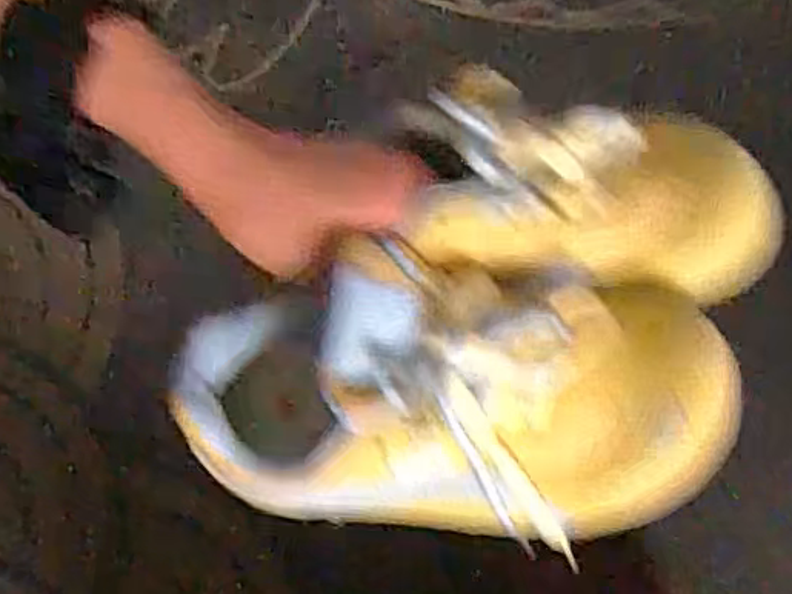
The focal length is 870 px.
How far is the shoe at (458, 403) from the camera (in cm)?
35.7
